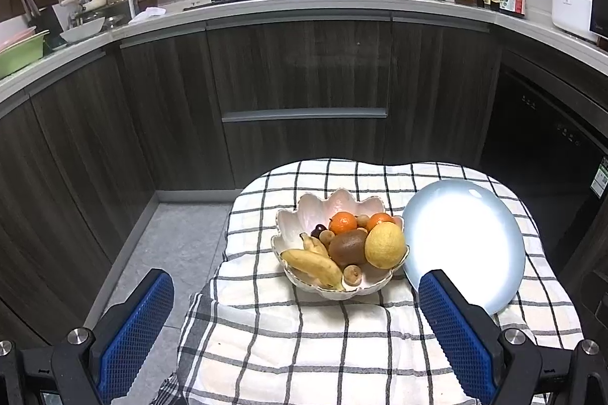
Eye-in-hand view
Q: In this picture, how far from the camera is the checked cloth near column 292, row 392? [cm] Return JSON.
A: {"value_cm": 30.1}
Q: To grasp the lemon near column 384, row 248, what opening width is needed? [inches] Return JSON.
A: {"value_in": 2.1}
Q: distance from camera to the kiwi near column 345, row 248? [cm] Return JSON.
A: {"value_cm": 41.9}
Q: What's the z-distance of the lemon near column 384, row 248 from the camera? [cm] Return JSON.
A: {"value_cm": 37.3}
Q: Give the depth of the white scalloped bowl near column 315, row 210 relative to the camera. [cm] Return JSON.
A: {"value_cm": 50.4}
